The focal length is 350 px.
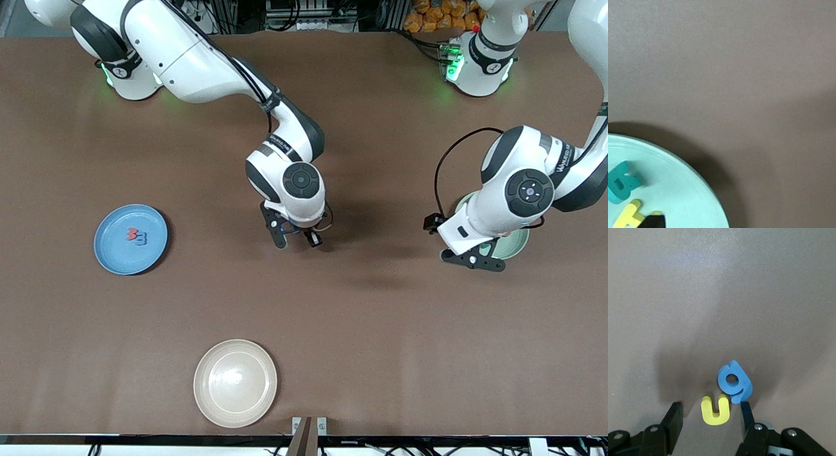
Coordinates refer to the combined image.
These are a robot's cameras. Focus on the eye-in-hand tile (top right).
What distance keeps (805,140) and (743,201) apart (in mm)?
79

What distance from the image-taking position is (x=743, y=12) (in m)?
0.269

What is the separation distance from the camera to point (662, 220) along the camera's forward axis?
15.5 cm

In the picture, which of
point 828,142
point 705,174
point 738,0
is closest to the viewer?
point 738,0

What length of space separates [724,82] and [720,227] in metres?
0.126

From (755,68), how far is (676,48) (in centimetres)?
6.3

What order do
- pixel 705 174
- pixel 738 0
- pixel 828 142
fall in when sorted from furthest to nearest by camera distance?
pixel 705 174
pixel 828 142
pixel 738 0

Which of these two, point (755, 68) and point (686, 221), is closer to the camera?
point (755, 68)

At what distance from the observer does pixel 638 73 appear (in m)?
0.300

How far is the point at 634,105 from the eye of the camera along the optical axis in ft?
1.014

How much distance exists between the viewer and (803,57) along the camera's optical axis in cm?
27.1

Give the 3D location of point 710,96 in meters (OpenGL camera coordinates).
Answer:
(-0.008, 0.015, -0.295)

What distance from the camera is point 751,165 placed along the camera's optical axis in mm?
308

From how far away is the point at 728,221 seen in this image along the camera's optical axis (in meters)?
0.329

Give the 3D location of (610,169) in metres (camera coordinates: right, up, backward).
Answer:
(-0.093, -0.047, -0.327)

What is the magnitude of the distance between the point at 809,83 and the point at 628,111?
0.150 meters

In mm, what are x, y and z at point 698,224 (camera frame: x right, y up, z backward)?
(-19, -99, -329)

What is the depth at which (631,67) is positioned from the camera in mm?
299

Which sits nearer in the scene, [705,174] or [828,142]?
[828,142]

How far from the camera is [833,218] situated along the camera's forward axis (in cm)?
31.1

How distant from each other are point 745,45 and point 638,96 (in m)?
0.098

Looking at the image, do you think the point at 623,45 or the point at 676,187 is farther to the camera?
the point at 676,187

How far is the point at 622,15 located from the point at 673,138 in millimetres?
105
